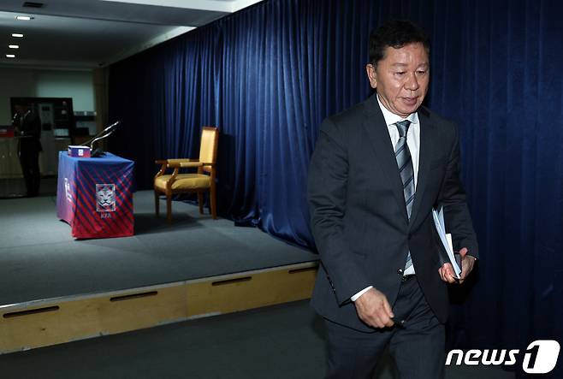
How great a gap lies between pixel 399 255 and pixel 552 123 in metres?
1.45

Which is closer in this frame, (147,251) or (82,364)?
(82,364)

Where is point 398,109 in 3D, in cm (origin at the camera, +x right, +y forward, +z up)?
(29, 138, 20)

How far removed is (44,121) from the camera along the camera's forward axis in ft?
39.1

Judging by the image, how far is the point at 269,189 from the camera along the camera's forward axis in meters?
5.28

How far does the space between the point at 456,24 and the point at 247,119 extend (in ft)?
9.97

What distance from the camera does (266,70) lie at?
5223mm

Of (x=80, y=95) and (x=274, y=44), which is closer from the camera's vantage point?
(x=274, y=44)

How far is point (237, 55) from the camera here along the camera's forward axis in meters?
5.84

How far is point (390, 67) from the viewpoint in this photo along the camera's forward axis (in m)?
1.34

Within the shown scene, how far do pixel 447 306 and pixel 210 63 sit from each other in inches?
214

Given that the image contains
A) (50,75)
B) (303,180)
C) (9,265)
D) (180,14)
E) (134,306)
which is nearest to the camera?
(134,306)

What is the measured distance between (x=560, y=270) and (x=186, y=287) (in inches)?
80.9

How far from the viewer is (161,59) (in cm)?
829

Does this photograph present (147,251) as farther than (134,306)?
Yes

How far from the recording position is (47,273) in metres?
3.73

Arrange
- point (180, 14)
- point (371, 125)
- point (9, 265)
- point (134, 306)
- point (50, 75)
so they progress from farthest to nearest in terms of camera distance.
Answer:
point (50, 75), point (180, 14), point (9, 265), point (134, 306), point (371, 125)

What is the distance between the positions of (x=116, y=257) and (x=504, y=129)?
2842 millimetres

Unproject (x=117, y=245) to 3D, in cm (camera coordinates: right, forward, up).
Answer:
(-133, 455, -46)

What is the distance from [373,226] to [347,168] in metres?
0.15

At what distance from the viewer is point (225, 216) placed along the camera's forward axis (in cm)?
598

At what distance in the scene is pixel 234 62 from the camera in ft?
19.4

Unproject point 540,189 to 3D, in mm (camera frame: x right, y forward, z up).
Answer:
(1150, 2494, 0)
